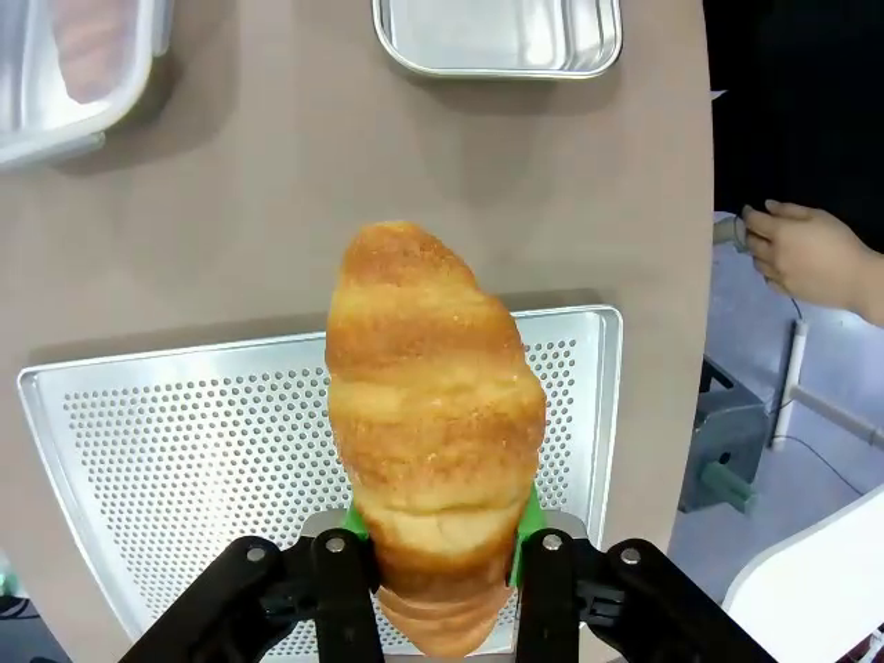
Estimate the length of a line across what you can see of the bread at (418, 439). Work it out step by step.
Actual size ≈ 4.7 cm
Opposite edges: (336, 442), (543, 435)
Size in pixels = √((543 - 336)² + (442 - 435)²) = 207 px
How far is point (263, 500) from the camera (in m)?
0.31
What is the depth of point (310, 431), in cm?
30.2
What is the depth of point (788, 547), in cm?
46.6
